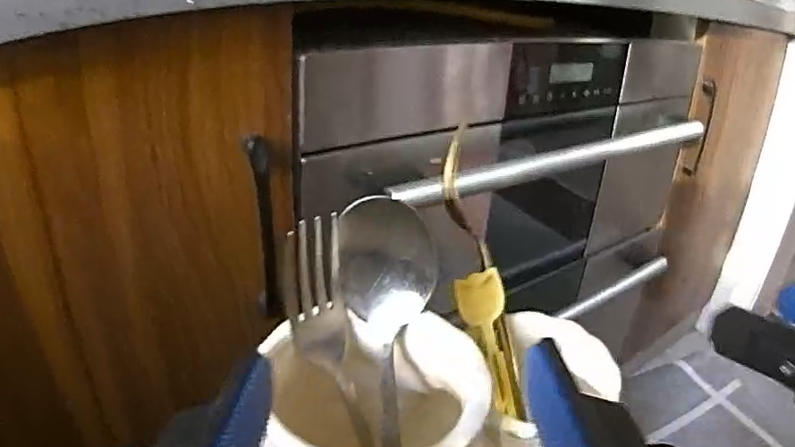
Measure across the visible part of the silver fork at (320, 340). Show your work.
Actual span ≈ 2.2 cm
Opposite edges: (294, 345), (348, 336)
Span in the image = √((348 − 294)² + (345 − 336)²) = 55 px
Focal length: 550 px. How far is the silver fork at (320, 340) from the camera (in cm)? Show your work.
Distance from the camera = focal length × actual span ÷ span in the image = 550 × 2.2 ÷ 55 = 22.0 cm
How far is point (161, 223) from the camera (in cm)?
35.6
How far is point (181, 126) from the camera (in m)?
0.336
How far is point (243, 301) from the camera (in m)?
0.426
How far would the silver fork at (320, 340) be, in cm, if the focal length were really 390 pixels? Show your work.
Distance from the camera = focal length × actual span ÷ span in the image = 390 × 2.2 ÷ 55 = 15.6 cm
